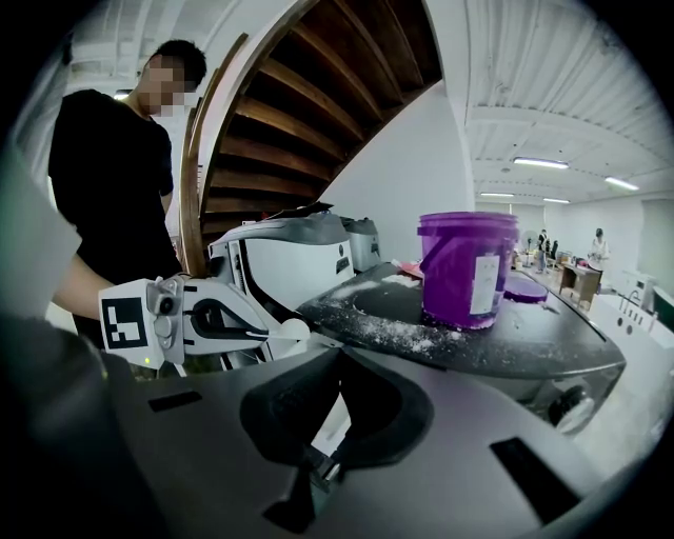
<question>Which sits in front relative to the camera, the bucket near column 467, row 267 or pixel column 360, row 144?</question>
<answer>The bucket near column 467, row 267.</answer>
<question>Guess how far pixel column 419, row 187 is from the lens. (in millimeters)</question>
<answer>1285 millimeters.</answer>
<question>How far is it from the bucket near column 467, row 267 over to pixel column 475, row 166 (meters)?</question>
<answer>4.624 meters.</answer>
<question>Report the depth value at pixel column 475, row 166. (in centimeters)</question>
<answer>268.1 centimeters.</answer>
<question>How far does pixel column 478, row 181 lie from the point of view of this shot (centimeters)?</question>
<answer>316.4 centimeters.</answer>
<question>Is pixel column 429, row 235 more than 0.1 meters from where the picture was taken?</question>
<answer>Yes.</answer>
